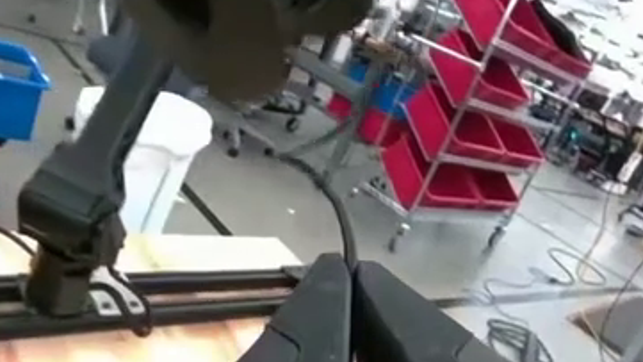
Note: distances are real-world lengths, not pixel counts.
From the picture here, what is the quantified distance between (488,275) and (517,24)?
1467 millimetres

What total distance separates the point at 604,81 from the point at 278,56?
4942mm

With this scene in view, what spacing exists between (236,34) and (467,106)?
124.15 inches

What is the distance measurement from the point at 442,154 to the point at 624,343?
4.966 feet

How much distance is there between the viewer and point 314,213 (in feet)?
10.846

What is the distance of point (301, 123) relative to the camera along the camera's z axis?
4591 mm

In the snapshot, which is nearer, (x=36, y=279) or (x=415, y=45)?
(x=36, y=279)

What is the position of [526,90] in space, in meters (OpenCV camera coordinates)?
(1.189, -0.530, 3.408)

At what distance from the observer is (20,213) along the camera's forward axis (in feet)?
1.629

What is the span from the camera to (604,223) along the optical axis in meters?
4.702

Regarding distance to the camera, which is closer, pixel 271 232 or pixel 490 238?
pixel 271 232

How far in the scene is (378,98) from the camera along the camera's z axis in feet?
12.046

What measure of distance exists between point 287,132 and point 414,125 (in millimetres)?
1248

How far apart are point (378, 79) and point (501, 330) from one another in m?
1.666

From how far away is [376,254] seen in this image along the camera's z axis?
310.7 centimetres

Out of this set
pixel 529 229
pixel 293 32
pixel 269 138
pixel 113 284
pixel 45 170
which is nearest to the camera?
pixel 293 32

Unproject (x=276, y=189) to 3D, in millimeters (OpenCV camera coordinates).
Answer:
(-267, 52, 3395)

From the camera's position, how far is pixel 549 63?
10.782 feet

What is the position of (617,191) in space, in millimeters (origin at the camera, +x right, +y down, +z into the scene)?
(2355, 85, 4685)

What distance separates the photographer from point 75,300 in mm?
539

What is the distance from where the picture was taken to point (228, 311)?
2.206 ft

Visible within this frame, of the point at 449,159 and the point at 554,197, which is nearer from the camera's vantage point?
the point at 449,159

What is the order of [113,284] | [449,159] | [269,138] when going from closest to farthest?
[113,284] → [449,159] → [269,138]
